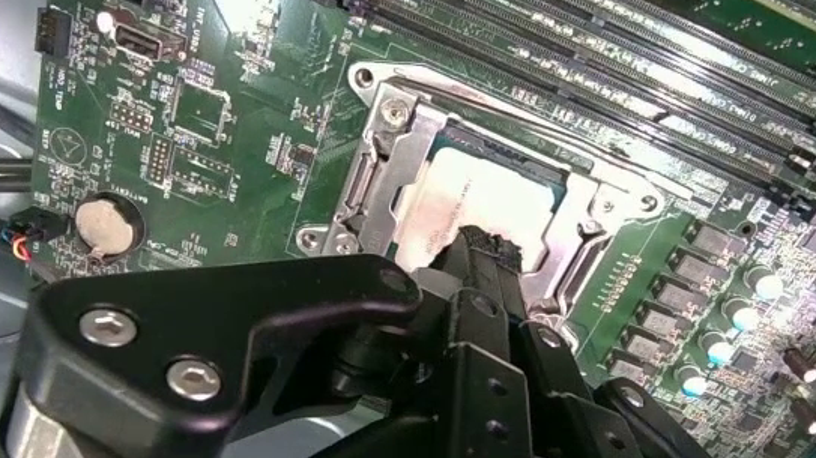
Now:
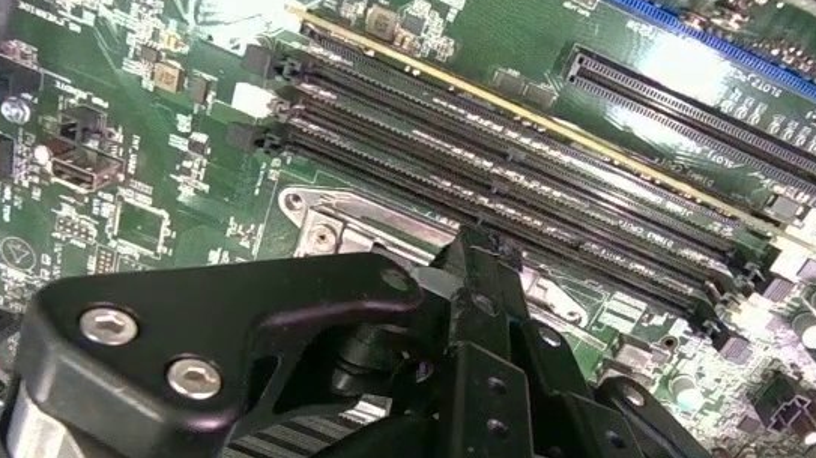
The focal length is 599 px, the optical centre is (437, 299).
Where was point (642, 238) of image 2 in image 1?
[725, 111]
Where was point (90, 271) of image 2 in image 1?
[143, 164]
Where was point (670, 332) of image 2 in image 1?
[748, 217]
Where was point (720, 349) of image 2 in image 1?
[809, 220]
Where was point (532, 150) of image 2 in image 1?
[616, 14]
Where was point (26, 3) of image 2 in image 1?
out of view
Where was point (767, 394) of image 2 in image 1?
out of view
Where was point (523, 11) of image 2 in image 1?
out of view
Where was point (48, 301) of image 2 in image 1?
on the gripper
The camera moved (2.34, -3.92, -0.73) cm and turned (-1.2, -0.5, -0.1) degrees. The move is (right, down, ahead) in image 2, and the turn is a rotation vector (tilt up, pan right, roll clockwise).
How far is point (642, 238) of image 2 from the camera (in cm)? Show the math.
Match in image 1: (725, 111)
Lens distortion: small
Without the rotation = (725, 111) rotated by (1.2, 0.5, 0.1) degrees = (734, 97)
Parallax in y = 97 - 238 = -141 px
Pixels from centre = 97 - 299 = -202 px
Depth = (focal length · move down - pixels from centre · move ahead) / parallax = (599 · (-3.92) - (-202) · (-0.73)) / (-141) = (-2348.08 - 147.46) / (-141) = -2495.54 / (-141) = 17.7 cm
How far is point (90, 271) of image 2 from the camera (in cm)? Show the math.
Match in image 1: (143, 164)
Lens distortion: small
Without the rotation = (143, 164) rotated by (1.2, 0.5, 0.1) degrees = (148, 151)
Parallax in y = 151 - 271 = -120 px
Pixels from centre = 151 - 299 = -148 px
Depth = (focal length · move down - pixels from centre · move ahead) / parallax = (599 · (-3.92) - (-148) · (-0.73)) / (-120) = (-2348.08 - 108.04) / (-120) = -2456.12 / (-120) = 20.5 cm
